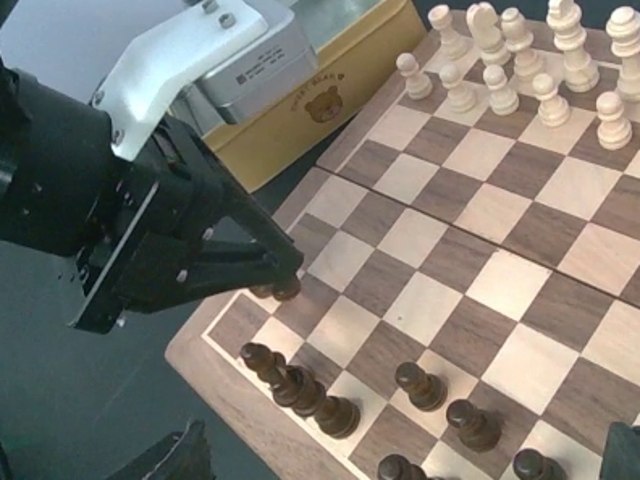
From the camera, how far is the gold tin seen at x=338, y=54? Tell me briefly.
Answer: The depth is 41.1 centimetres.
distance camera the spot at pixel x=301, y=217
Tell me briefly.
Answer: I'd estimate 37.4 centimetres.
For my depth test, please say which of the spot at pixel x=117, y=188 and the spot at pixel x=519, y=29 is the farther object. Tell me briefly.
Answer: The spot at pixel x=519, y=29 is the more distant one.
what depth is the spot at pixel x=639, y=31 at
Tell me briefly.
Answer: It's about 26.6 centimetres away.
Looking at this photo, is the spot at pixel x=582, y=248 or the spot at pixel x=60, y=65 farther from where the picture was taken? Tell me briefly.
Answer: Farther: the spot at pixel x=60, y=65
